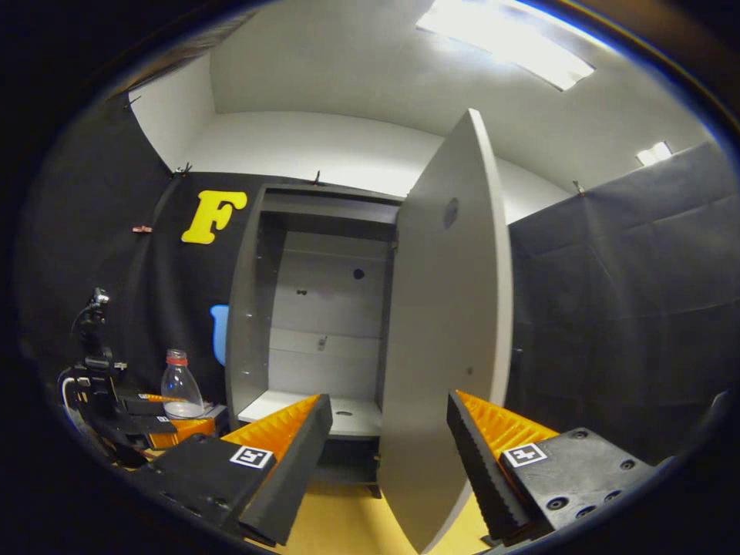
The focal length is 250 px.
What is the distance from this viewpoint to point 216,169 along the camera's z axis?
120.2 cm

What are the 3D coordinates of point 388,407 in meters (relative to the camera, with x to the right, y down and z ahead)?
(0.034, 0.320, 0.469)

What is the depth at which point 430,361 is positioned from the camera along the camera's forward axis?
0.311 meters

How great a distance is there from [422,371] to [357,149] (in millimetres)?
1824

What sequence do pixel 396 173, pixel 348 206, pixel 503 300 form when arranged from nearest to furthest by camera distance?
1. pixel 503 300
2. pixel 348 206
3. pixel 396 173

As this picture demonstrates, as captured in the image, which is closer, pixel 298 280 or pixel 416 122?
pixel 298 280

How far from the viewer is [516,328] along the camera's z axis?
1181mm

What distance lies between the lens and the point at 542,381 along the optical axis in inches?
34.81

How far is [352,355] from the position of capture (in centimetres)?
79.8

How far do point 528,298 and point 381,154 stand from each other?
1.537m

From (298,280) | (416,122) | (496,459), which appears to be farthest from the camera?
(416,122)

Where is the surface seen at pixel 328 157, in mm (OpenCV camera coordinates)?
(-308, -963, 1553)

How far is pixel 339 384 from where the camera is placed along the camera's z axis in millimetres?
764

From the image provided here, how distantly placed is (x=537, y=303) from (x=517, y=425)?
50.44 inches

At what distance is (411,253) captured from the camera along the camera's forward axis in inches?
18.62

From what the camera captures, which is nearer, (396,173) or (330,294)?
(330,294)

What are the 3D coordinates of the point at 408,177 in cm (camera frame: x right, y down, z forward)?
(26.7, -83.3, 166.4)

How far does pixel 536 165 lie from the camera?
2209 mm

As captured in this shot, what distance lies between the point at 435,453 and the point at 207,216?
1.343 metres

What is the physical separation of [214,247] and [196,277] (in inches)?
7.14

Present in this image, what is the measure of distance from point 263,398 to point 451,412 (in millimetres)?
710

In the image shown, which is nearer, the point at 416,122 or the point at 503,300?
the point at 503,300

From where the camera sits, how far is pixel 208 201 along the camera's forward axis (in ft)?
3.412
